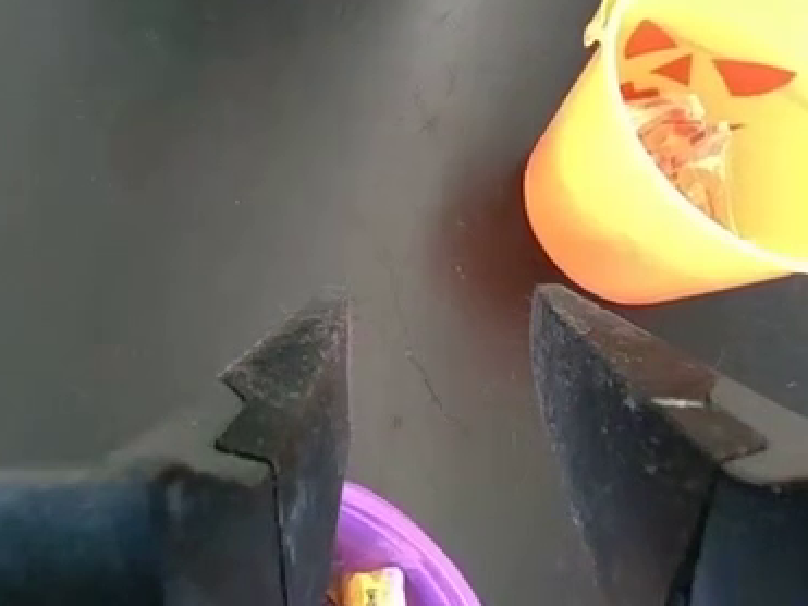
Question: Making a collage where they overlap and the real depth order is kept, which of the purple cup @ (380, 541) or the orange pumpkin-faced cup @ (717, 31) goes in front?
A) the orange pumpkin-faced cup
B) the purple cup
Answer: B

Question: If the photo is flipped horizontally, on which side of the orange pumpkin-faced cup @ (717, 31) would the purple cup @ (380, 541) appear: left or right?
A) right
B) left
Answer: A

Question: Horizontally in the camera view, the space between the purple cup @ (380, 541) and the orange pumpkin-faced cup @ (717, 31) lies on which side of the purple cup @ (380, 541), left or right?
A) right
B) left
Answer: A

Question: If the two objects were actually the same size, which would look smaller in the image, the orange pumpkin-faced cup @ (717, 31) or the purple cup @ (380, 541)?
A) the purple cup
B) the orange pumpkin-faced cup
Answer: B

